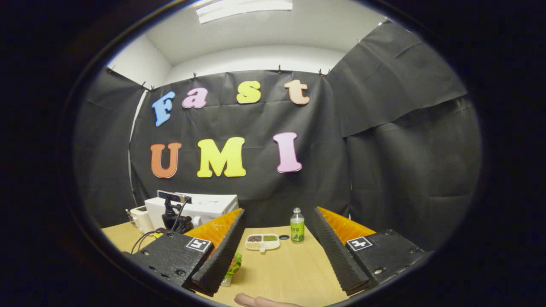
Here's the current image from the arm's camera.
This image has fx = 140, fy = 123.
- How far are the point at <328, 183> and the point at <241, 204> from each other (centimetres)? Answer in JSON.
- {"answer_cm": 61.0}
- Distance of the point at <243, 140> relative to the point at <284, 60> (centimetres)? Answer in JSON.
- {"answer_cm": 108.3}
- Can you tell how far the point at <284, 60> is from the camera (centimetres)? Answer in JSON.
- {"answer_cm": 109.2}
